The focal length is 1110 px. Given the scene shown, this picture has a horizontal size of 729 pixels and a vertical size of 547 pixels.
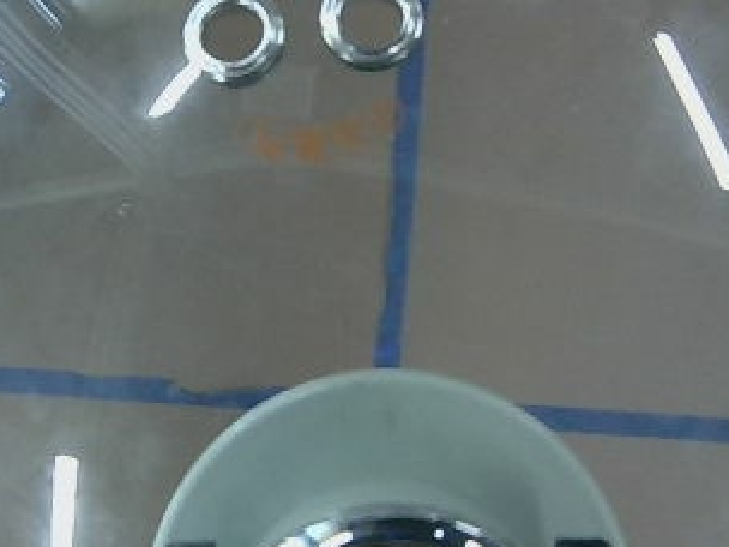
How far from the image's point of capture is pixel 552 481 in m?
0.158

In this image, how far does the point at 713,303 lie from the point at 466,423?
11.14 inches

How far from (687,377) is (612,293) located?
42 millimetres

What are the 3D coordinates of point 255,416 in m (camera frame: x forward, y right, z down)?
(0.161, -0.016, 0.020)

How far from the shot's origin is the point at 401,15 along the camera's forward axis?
230mm

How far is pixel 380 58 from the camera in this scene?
242 millimetres

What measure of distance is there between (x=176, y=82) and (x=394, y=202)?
0.192 m

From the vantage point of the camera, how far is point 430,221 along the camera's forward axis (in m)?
0.418

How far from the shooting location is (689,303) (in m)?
0.420

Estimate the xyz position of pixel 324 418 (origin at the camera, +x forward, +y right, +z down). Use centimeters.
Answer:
(15.7, -0.6, 2.0)

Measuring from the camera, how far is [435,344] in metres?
0.444

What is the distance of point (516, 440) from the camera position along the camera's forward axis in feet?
0.519

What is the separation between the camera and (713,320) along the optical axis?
1.372 ft

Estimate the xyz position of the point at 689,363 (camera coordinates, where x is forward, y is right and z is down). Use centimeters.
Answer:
(42.7, 12.2, 3.3)

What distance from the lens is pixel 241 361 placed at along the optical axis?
424mm
